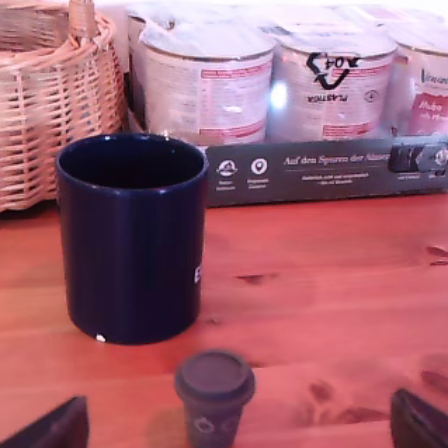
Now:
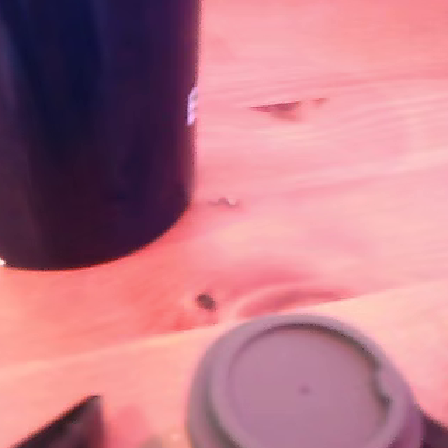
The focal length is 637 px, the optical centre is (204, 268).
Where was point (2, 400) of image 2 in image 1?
[101, 392]
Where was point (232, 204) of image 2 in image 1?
[216, 322]
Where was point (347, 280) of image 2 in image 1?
[265, 359]
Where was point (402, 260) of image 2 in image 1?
[294, 353]
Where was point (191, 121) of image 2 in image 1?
[196, 281]
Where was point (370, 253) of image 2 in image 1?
[279, 349]
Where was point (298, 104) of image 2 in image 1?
[261, 276]
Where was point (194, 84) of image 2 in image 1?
[198, 265]
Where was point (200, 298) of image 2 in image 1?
hidden
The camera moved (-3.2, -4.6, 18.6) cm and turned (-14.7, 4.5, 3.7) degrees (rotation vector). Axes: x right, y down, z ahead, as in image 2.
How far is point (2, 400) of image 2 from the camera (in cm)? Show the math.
Same point in image 1: (101, 392)
Lens distortion: small
Without the rotation = (101, 392) rotated by (14.7, -4.5, -3.7) degrees = (54, 236)
Disparity in y = 236 − 400 = -164 px
Pixels from centre = 236 − 268 = -32 px
Depth = (focal length × move down − pixels from centre × move ahead) / disparity = (637 × (-4.6) − (-32) × 18.6) / (-164) = (-2930.2 − (-595.2)) / (-164) = -2335 / (-164) = 14.2 cm
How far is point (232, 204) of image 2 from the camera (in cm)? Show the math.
Same point in image 1: (216, 322)
Lens distortion: small
Without the rotation = (216, 322) rotated by (14.7, -4.5, -3.7) degrees = (164, 158)
Disparity in x = 164 − 232 = -68 px
Pixels from centre = 164 − 204 = -40 px
Depth = (focal length × move right − pixels from centre × move ahead) / disparity = (637 × (-3.2) − (-40) × 18.6) / (-68) = (-2038.4 − (-744)) / (-68) = -1294.4 / (-68) = 19.0 cm
